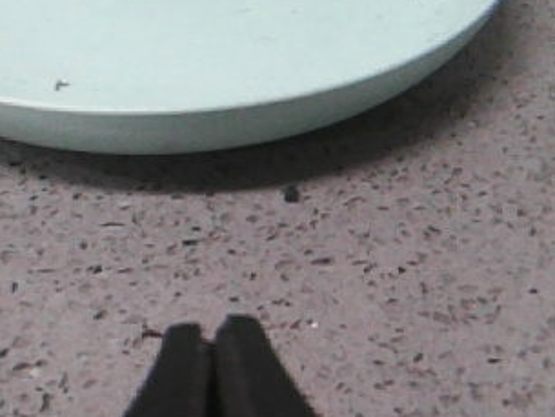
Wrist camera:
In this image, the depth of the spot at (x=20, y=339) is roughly 17 cm.
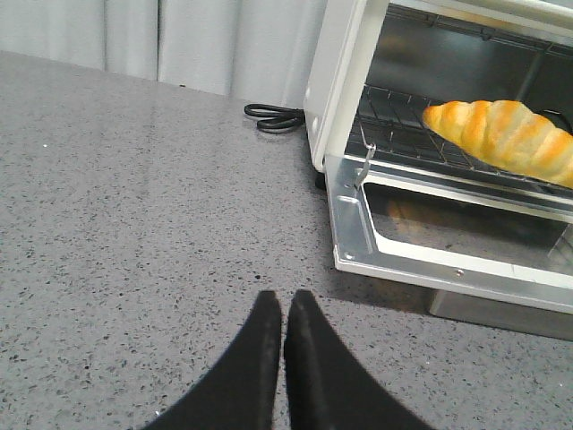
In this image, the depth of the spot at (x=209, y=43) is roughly 63 cm.
